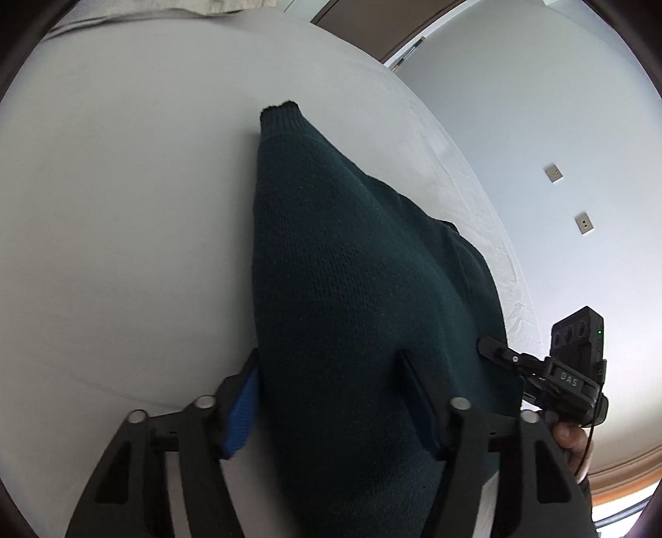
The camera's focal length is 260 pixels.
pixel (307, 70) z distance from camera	0.275 m.
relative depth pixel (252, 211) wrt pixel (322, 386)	0.040 m.
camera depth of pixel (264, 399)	0.101 m.
